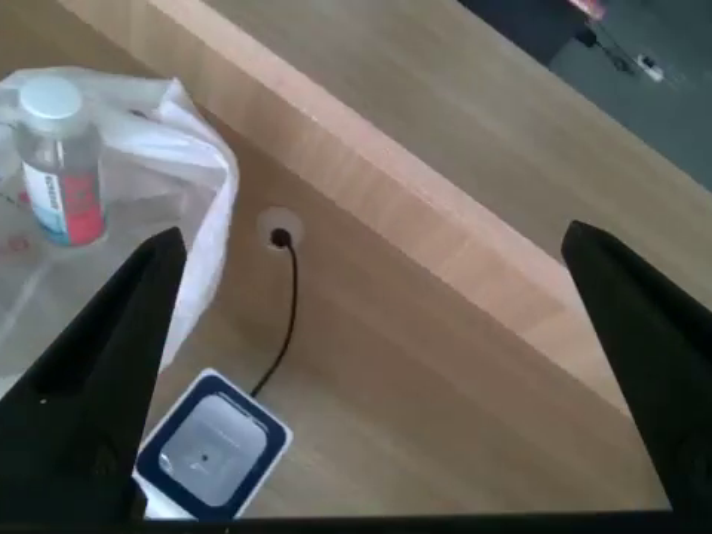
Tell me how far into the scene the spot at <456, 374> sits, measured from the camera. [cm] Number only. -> 57.6
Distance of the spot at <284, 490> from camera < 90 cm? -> Yes
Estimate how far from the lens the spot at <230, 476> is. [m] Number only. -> 0.385
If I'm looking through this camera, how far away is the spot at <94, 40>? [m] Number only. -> 0.538
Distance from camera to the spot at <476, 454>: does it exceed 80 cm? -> No
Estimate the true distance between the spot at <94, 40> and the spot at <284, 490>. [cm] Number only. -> 53.3
